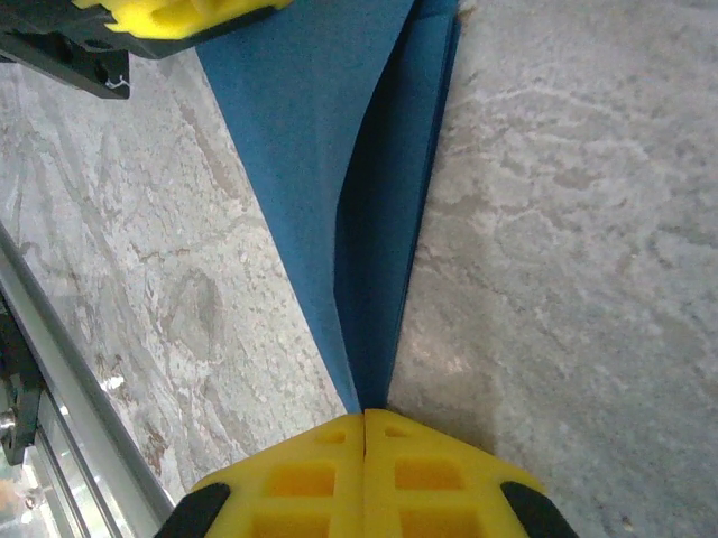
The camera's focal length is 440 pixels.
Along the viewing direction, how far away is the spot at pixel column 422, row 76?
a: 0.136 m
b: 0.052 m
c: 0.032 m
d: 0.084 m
d

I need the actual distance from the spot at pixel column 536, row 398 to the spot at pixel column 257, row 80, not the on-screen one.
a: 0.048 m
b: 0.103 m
b

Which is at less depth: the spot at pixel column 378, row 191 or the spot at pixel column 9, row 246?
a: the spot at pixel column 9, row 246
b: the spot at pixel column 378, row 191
b

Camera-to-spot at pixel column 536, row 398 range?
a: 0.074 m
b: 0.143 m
a

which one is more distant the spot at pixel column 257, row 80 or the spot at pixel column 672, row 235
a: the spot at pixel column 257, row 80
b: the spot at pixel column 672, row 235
a

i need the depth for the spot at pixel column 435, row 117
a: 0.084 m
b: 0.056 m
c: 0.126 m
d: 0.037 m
a

